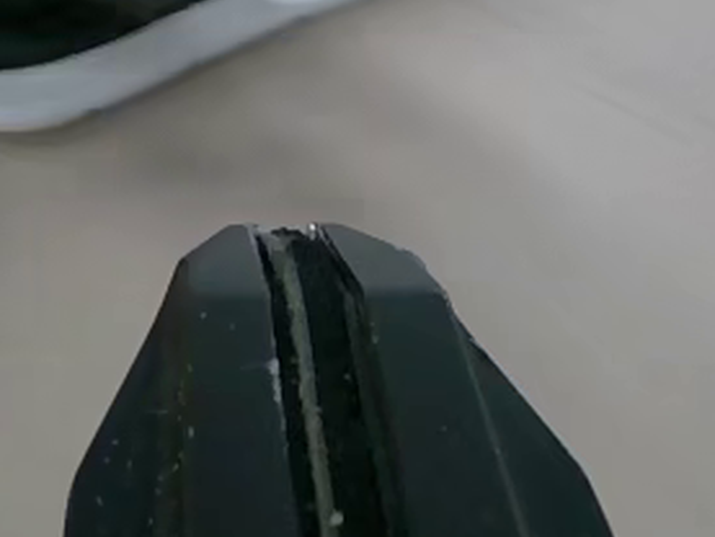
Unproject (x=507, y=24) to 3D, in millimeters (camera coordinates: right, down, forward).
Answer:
(58, -97, 400)

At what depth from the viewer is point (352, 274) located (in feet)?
0.253

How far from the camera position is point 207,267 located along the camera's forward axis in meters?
0.075

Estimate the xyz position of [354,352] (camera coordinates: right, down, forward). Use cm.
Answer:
(0.0, 0.6, 7.2)

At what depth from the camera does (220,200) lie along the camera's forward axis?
1.071 ft

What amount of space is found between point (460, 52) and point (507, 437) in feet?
1.085

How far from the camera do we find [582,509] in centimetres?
6.8

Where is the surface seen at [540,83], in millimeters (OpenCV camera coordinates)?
(65, -68, 372)

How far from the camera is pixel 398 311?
7.5cm

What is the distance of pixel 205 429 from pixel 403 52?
337 millimetres

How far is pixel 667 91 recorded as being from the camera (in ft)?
1.216

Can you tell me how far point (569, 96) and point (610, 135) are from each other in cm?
2.4

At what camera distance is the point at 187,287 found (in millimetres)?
74

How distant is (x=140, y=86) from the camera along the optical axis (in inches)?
13.82

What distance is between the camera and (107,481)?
0.064 metres
